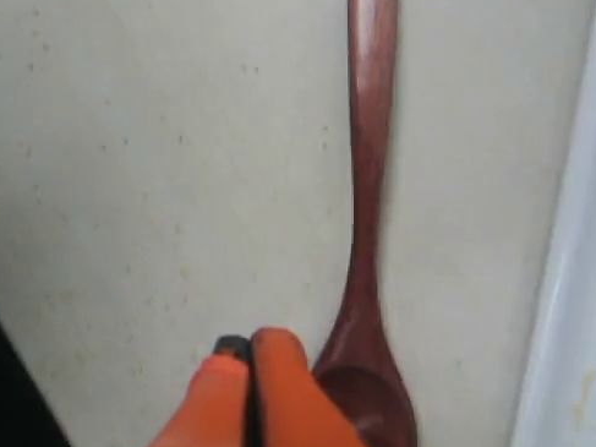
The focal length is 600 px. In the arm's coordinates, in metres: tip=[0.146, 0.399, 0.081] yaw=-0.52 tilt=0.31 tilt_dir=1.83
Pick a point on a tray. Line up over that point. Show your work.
Tray: pixel (591, 256)
Going straight down, the gripper lands at: (305, 285)
Error right in the image ≈ 0.087 m
Error up in the image ≈ 0.017 m
Image right, in the arm's axes = (cos(yaw), sin(yaw)) = (cos(-0.52), sin(-0.52)) = (0.868, -0.497)
Image up, in the arm's axes = (-sin(yaw), cos(yaw)) = (0.497, 0.868)
Move = error right × image right + error up × image up = 0.087 × (0.868, -0.497) + 0.017 × (0.497, 0.868) = (0.084, -0.028) m
New position = tip + move = (0.146, 0.399) + (0.084, -0.028) = (0.230, 0.371) m
Distance to move = √(0.084² + (-0.028)²) = 0.089 m
Lined up already (within 0.02 m)? 0.089 ≥ 0.02, so no
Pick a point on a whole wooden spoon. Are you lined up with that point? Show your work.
Whole wooden spoon: pixel (370, 195)
Going straight down, the gripper lands at: (305, 285)
Error right in the image ≈ 0.021 m
Error up in the image ≈ 0.033 m
Image right, in the arm's axes = (cos(yaw), sin(yaw)) = (cos(-0.52), sin(-0.52)) = (0.868, -0.497)
Image up, in the arm's axes = (-sin(yaw), cos(yaw)) = (0.497, 0.868)
Move = error right × image right + error up × image up = 0.021 × (0.868, -0.497) + 0.033 × (0.497, 0.868) = (0.035, 0.018) m
New position = tip + move = (0.146, 0.399) + (0.035, 0.018) = (0.181, 0.417) m
Distance to move = √(0.035² + 0.018²) = 0.039 m
Lined up (within 0.02 m)? 0.039 ≥ 0.02, so no
